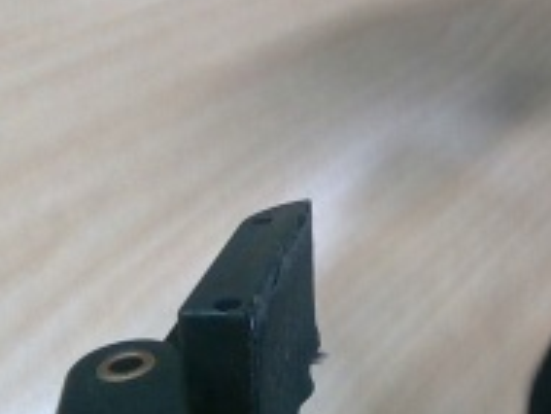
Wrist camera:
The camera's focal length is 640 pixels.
**Question:** Please tell me whether the point at (x=491, y=193) or the point at (x=126, y=48) is farther from the camera.
**Answer:** point at (x=126, y=48)

**Question:** Along the viewing direction, how far away is the point at (x=459, y=395) in centimeters? Leave out the unit.
**Answer:** 14.7

**Question:** The point at (x=418, y=88) vs the point at (x=269, y=298): how much deeper into the scene is the first in centimeters? Leave out the unit.
**Answer:** 14.1

**Question:** Tell me how far it is between the point at (x=269, y=21) and the point at (x=491, y=193). Measure in centimeters. Leave out the unit.
**Answer:** 10.9

**Question:** How far back from the lens is the point at (x=231, y=59) in centimeters? Leave out the unit.
**Answer:** 22.9

**Question:** I want to know how far the point at (x=231, y=59) is from the point at (x=269, y=298). Measure in centimeters. Leave out the unit.
**Answer:** 16.4

**Question:** how far the point at (x=418, y=88) from the point at (x=459, y=395)
Measure in centimeters. Leave out the unit.
**Answer:** 11.3

